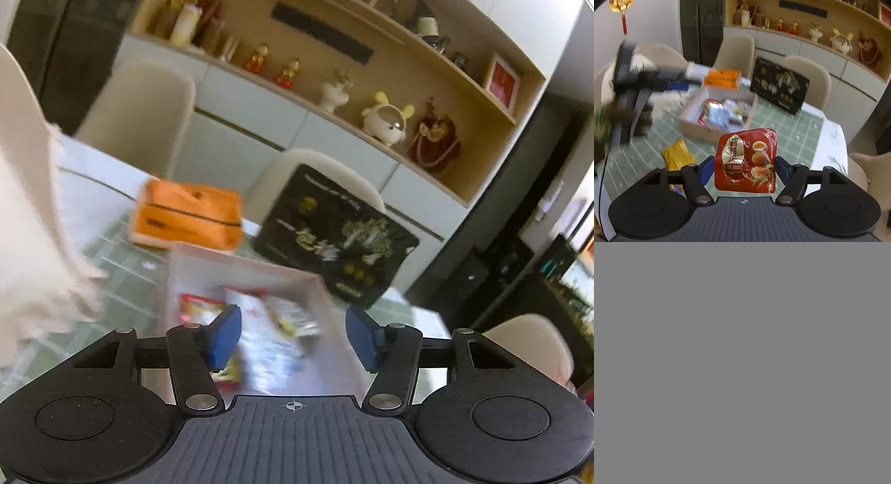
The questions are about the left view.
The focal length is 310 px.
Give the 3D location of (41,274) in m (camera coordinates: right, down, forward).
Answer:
(-0.230, 0.031, 0.209)

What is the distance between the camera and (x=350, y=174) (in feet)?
2.81

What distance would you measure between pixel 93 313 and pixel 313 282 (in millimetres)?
272

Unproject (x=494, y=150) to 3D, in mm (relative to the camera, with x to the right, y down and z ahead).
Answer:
(908, -411, 1176)

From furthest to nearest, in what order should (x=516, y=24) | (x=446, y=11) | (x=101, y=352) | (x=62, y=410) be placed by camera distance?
(x=446, y=11) > (x=516, y=24) > (x=101, y=352) > (x=62, y=410)

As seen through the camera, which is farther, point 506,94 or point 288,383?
point 506,94

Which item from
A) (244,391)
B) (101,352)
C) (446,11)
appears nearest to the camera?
(101,352)

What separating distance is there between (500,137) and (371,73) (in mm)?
663

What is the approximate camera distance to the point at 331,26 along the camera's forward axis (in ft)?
3.67

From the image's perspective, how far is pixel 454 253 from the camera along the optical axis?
292.1 cm

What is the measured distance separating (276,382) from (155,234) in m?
0.23

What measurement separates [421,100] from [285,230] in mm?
1182

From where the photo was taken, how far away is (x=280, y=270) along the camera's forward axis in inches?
15.25

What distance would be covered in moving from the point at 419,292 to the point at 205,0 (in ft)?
8.24

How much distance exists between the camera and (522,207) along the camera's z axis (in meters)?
2.65

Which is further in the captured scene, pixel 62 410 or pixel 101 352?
pixel 101 352

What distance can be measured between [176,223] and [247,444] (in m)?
0.36

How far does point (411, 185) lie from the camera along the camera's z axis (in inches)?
48.02

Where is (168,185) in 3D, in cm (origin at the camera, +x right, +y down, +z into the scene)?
(-16.5, -7.2, 37.0)

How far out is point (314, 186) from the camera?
1.513ft

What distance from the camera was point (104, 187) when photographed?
1.403 ft

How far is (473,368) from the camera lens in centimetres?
6.8

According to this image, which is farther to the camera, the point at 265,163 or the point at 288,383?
the point at 265,163
